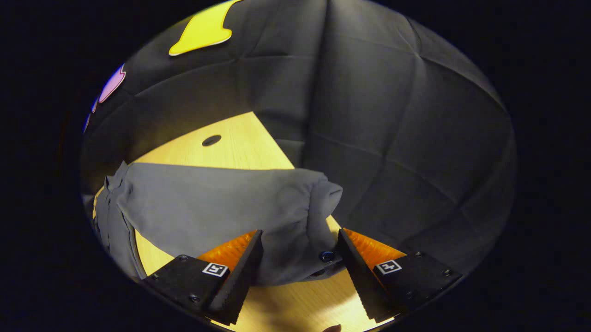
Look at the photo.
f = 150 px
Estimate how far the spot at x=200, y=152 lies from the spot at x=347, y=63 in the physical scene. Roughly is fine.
Roughly 47 cm.
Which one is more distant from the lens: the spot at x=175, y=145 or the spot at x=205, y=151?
The spot at x=175, y=145.
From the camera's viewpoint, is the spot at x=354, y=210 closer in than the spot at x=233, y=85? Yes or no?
No.
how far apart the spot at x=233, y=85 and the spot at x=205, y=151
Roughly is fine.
Roughly 23 cm.
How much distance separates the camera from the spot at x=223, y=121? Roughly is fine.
Roughly 39 cm.
